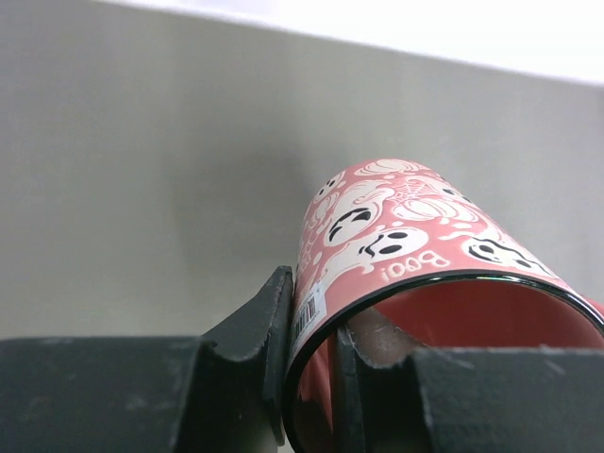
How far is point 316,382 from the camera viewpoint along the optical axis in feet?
0.392

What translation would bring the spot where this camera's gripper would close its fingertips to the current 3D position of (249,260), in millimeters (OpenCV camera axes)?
(-35, 1, 73)

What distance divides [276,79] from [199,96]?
0.055 m

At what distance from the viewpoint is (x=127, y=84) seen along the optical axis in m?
0.185

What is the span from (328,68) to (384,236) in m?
0.191

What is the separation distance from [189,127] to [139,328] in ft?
0.361

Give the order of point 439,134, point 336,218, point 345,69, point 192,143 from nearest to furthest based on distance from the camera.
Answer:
point 336,218
point 192,143
point 345,69
point 439,134

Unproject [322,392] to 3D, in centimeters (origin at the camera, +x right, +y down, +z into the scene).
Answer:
(0.5, 5.4, 12.1)

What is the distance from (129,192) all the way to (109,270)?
40mm

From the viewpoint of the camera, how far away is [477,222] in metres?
0.113

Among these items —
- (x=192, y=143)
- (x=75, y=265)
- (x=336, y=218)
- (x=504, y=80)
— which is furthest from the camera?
(x=504, y=80)

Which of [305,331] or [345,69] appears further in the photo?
[345,69]

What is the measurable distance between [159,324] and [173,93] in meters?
0.123

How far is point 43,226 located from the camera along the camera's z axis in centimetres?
16.5

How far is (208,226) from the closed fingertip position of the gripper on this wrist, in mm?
84

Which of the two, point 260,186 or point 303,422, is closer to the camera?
point 303,422

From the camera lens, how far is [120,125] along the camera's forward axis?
0.602 ft

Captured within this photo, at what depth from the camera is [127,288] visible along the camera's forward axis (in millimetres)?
184

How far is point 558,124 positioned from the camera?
478mm

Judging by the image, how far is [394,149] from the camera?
29.8 cm

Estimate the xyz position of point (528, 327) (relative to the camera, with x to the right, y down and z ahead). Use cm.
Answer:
(7.5, 3.4, 12.4)

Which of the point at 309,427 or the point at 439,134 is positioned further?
the point at 439,134

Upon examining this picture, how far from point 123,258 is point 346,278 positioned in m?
0.133

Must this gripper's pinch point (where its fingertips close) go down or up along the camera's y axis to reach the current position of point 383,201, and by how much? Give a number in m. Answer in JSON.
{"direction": "up", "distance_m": 0.028}

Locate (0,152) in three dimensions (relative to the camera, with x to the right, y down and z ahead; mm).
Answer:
(-132, -32, 157)

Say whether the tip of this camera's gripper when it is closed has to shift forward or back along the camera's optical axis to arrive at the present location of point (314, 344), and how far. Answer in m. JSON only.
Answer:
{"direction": "back", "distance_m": 0.059}

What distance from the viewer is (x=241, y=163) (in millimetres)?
221
